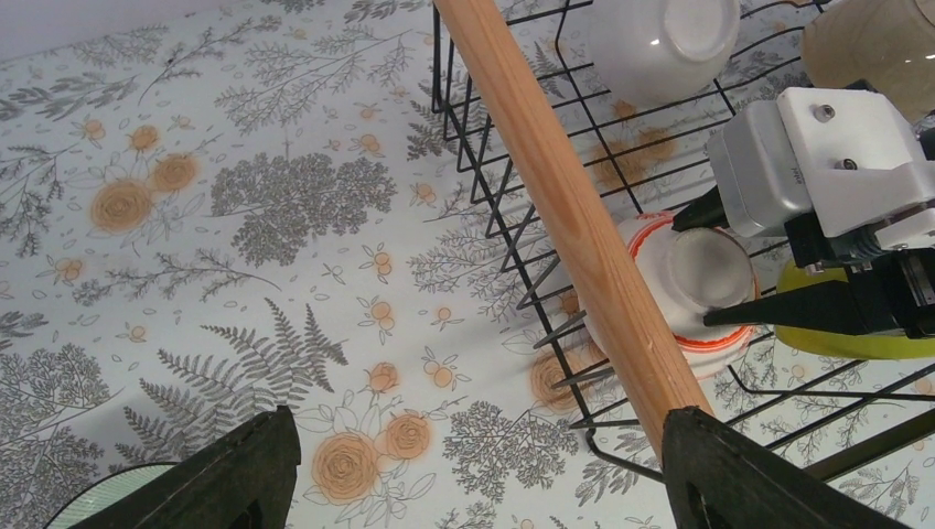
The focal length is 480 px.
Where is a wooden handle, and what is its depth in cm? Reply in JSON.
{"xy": [644, 353], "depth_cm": 13.0}
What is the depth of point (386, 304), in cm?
32.5
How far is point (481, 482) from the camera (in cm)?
29.5
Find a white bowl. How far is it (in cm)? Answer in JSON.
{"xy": [664, 41], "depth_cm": 31.8}
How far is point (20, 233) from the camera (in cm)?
32.0
